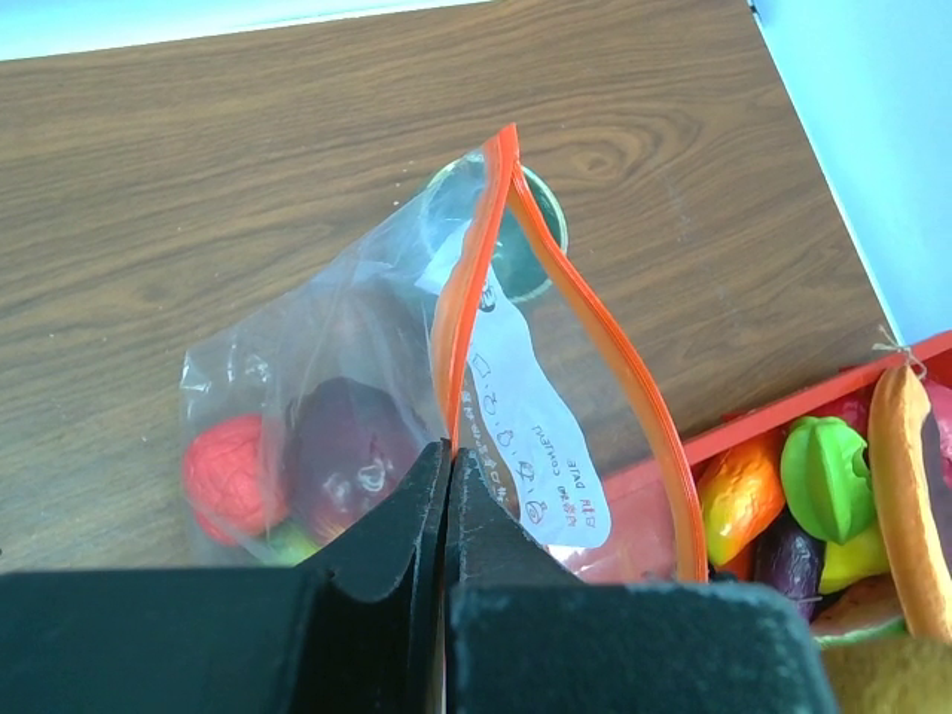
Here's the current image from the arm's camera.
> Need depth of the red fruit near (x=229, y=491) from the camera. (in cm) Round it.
29cm.
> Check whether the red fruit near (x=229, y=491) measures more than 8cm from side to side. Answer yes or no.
No.
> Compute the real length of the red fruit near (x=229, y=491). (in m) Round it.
0.06m.
